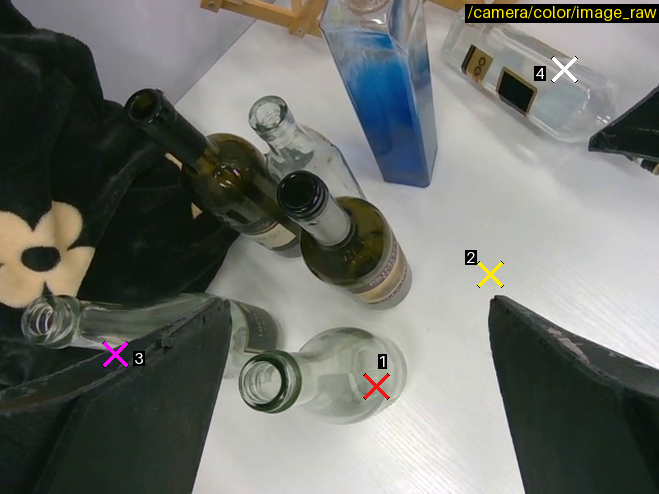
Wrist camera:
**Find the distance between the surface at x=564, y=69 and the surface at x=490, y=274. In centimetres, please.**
23.2 cm

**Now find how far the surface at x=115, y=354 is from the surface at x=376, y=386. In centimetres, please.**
28.8 cm

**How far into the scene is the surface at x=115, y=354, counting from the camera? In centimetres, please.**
10.0 cm

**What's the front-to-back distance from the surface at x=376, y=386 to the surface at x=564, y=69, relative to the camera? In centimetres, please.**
9.1 cm

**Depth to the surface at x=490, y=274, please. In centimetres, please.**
49.0 cm

